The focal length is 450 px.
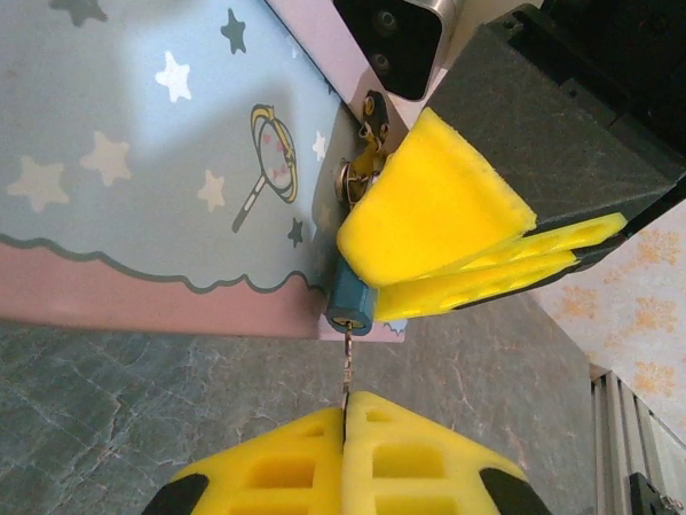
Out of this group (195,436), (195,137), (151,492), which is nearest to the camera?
(195,137)

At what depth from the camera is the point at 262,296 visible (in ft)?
0.284

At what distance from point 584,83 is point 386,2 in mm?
69

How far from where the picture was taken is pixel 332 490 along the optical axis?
0.198ft

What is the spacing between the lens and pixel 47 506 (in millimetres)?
154

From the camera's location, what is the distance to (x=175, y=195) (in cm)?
6.5

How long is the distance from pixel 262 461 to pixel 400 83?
0.146 m

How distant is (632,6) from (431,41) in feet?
0.204

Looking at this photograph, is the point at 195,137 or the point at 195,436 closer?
the point at 195,137

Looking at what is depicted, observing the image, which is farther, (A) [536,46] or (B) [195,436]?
(B) [195,436]

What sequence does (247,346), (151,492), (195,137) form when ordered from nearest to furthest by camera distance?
(195,137) < (151,492) < (247,346)

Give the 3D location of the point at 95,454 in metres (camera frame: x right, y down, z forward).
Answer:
(-0.096, 0.076, 0.173)

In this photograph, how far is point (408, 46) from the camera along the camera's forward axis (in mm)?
157

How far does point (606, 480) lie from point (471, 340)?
18.7 centimetres

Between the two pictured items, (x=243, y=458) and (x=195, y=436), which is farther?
(x=195, y=436)

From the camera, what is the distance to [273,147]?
84 mm

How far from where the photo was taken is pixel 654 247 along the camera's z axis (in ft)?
1.956

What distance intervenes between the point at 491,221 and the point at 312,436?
2.13 inches

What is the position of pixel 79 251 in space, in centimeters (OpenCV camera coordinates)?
(-3.1, -0.1, 5.2)

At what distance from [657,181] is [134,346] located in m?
0.212

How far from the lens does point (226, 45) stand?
70 millimetres

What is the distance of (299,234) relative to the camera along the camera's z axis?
96mm

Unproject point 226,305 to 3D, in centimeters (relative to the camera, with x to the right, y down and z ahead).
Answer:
(-2.0, 0.8, 7.7)
